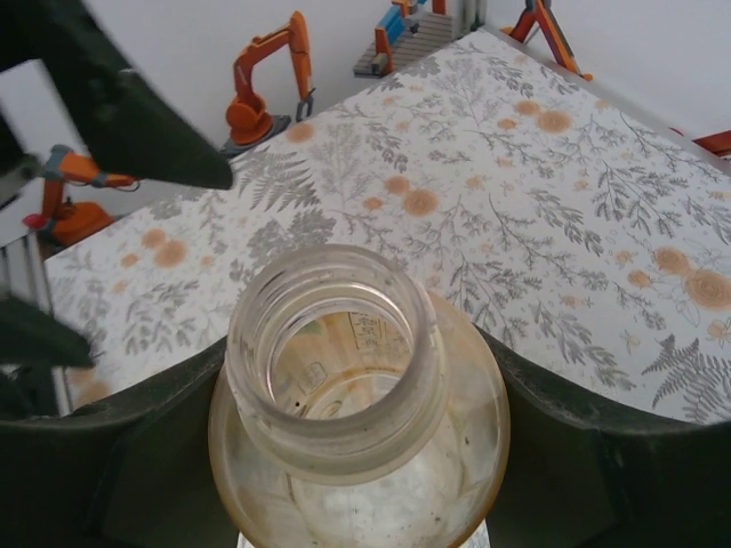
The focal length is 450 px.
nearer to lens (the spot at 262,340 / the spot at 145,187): The spot at 262,340
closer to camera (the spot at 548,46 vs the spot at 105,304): The spot at 105,304
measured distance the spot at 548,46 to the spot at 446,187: 30.8cm
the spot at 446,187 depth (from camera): 52.6cm
